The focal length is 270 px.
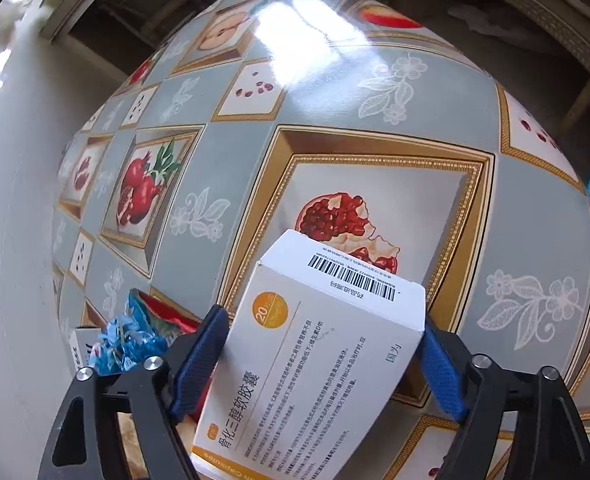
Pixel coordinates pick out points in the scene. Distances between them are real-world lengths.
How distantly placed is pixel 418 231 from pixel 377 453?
0.128 m

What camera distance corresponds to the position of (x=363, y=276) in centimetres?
10.9

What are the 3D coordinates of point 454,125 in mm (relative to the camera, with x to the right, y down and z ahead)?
(87, -64, 117)

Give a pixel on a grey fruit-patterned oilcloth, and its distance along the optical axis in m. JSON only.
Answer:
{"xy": [355, 99], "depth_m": 0.146}

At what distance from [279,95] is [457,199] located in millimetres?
139

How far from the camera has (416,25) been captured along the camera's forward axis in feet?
0.472

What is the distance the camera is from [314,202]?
0.148 meters

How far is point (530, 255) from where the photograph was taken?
0.300 ft

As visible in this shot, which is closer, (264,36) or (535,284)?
(535,284)

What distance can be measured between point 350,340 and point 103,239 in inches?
11.48

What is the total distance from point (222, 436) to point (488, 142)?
0.200 metres

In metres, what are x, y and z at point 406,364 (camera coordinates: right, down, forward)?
(0.042, 0.048, 0.088)

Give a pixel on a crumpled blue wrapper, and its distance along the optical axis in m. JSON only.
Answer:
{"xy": [126, 345], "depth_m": 0.136}

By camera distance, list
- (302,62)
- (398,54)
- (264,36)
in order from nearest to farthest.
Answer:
(398,54) → (302,62) → (264,36)

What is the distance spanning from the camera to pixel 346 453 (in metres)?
0.086

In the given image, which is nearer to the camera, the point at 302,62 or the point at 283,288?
the point at 283,288

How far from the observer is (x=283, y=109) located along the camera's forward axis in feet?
0.553

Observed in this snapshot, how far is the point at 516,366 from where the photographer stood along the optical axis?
86 millimetres

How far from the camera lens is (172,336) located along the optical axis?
15.6 centimetres
